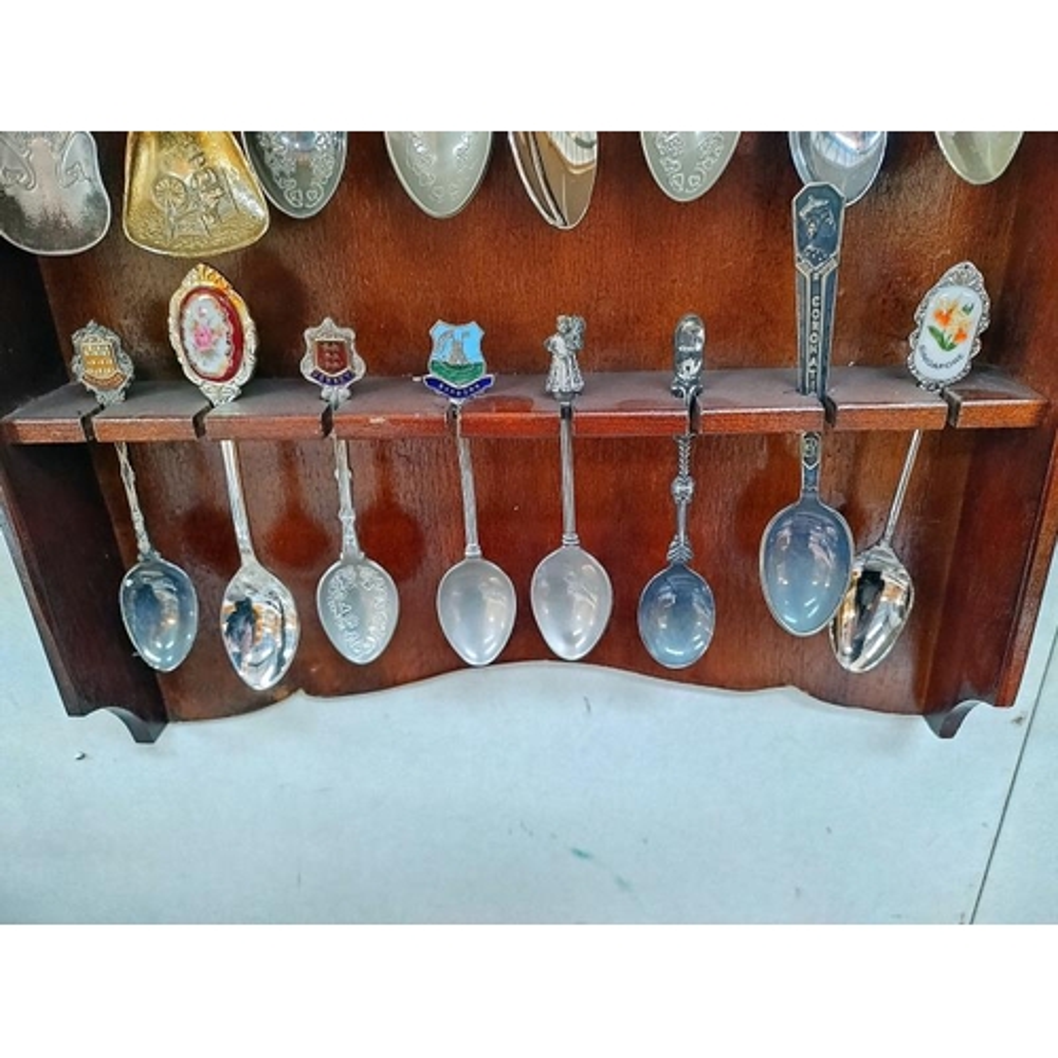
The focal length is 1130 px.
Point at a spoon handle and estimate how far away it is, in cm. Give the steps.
Location: (817, 280)
Endpoints: (813, 394), (819, 185)
Span in pixels = sqrt((819 - 813)^2 + (394 - 185)^2) = 209 px
True span: about 6.4 cm
Depth = focal length * true span / span in pixels = 1130 * 6.4 / 209 = 34.6 cm
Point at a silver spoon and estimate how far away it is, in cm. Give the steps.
Location: (811, 523)
Endpoints: (803, 633), (819, 185)
Span in pixels = sqrt((819 - 803)^2 + (633 - 185)^2) = 448 px
True span: about 15.2 cm
Depth = focal length * true span / span in pixels = 1130 * 15.2 / 448 = 38.3 cm
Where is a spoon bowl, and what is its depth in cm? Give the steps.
Location: (805, 563)
Endpoints: (798, 633), (813, 494)
Span in pixels = sqrt((813 - 798)^2 + (633 - 494)^2) = 140 px
True span: about 4.8 cm
Depth = focal length * true span / span in pixels = 1130 * 4.8 / 140 = 38.7 cm
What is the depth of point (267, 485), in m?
0.398
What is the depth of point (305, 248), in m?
0.366
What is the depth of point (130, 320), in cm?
37.5
